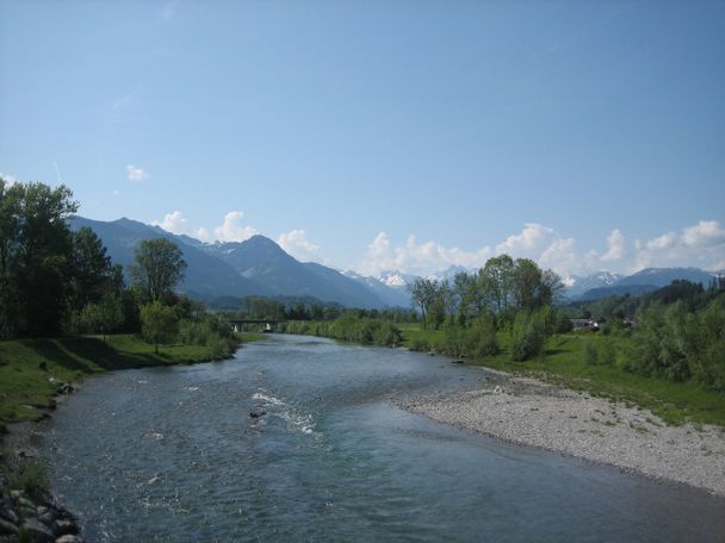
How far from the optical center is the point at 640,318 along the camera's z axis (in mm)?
63812

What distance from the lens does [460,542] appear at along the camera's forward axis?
19.5 meters

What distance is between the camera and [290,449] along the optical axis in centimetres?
3125

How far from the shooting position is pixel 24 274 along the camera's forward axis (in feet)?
212

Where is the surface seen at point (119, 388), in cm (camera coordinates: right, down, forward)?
(-2362, 1143, 5044)

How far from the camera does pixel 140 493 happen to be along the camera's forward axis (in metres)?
22.8

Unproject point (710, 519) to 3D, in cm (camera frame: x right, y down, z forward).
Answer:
(1483, 1061, 2211)

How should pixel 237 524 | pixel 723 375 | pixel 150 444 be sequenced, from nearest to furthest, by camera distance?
pixel 237 524 → pixel 150 444 → pixel 723 375

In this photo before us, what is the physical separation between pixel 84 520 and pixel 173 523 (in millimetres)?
3298

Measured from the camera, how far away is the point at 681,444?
108 ft

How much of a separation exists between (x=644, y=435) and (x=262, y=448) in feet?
83.7

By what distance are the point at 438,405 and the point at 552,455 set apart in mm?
16535

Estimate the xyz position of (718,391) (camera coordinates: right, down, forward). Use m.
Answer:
(33.05, 11.13, 48.12)

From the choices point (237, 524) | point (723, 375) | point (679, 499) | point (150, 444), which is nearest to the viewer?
point (237, 524)

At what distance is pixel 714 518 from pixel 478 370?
189 feet

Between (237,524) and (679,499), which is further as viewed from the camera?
(679,499)

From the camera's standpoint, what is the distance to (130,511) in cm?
2081

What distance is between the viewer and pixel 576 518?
72.7ft

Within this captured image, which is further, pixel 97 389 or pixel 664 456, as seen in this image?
pixel 97 389

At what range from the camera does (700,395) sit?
48.6m

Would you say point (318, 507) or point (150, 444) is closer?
point (318, 507)

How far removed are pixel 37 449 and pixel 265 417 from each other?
15.7 metres

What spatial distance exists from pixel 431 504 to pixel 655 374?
152 ft
